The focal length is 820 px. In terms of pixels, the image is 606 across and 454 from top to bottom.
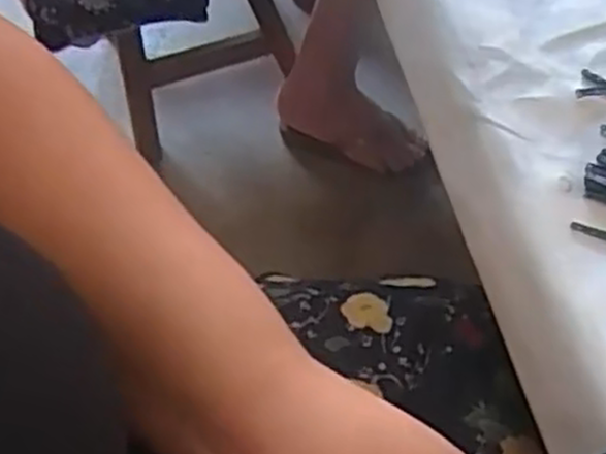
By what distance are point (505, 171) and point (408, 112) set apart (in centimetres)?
65.7

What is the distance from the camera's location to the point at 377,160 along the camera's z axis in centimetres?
111.6

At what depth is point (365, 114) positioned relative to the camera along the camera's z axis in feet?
3.678

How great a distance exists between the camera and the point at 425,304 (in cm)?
52.2

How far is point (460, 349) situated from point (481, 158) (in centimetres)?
11.7

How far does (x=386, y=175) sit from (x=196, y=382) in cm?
84.7

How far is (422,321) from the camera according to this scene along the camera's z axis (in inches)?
19.95

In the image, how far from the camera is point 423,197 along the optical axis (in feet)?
3.625

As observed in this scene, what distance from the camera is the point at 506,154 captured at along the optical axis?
1.590 ft

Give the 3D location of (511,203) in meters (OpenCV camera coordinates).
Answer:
(0.120, -0.013, 0.464)

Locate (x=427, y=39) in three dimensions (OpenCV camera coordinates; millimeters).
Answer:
(85, -129, 556)

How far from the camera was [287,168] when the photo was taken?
1.196 metres

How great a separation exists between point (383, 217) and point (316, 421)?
0.871 metres

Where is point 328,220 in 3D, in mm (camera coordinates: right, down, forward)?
(39, -10, 1181)

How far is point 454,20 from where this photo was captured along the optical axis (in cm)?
54.9

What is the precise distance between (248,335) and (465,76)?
29.2 centimetres

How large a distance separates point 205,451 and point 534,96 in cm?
32.1

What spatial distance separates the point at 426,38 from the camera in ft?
1.830

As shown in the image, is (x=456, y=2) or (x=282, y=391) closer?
(x=282, y=391)
